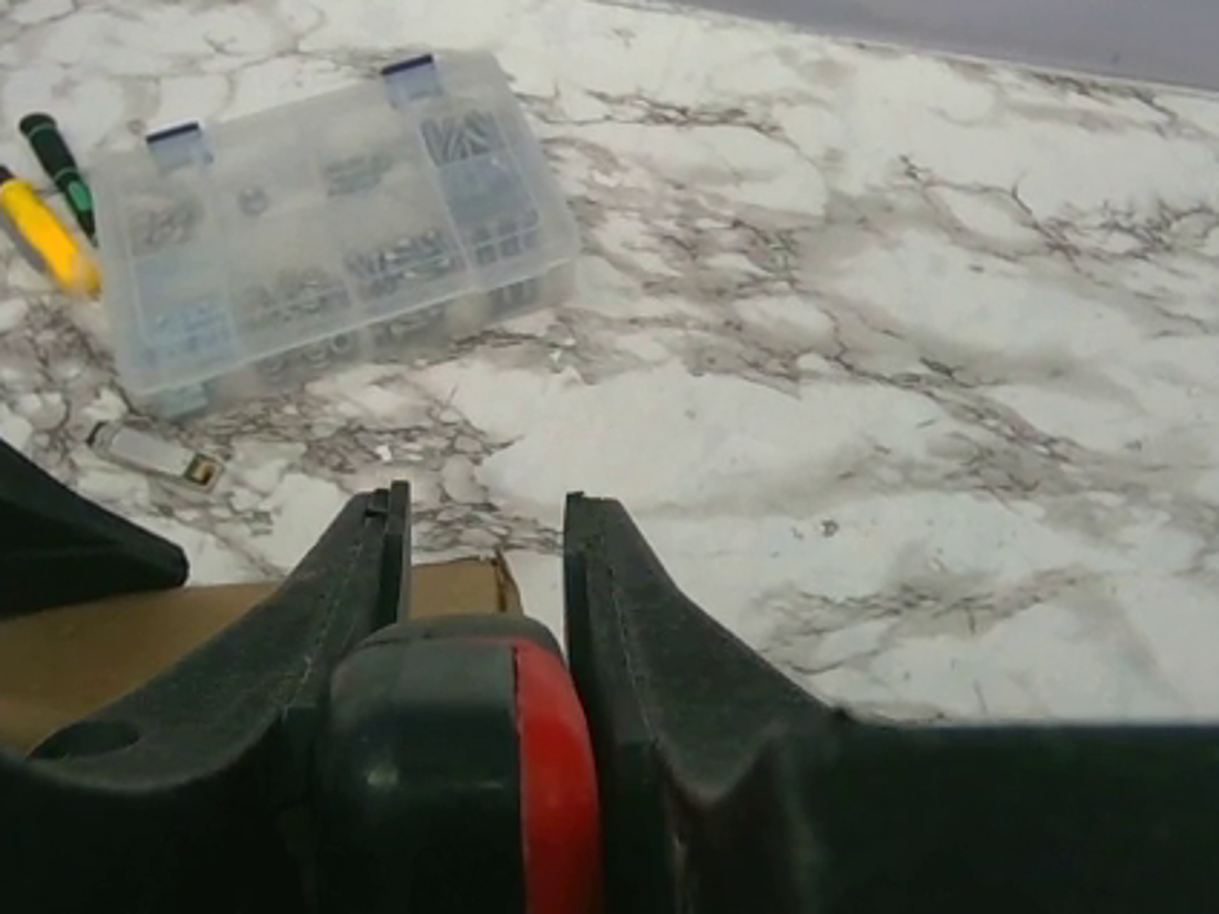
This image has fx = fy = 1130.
[request] Report the longest visible dimension of the box at (x=380, y=217).
[reply] approximately 7.9 inches
[request] Distance of the yellow screwdriver at (x=67, y=260) relative to the box at (x=380, y=217)?
[reply] approximately 6.2 inches
[request] How far does the camera sit from the box at (x=380, y=217)?
[reply] approximately 19.6 inches
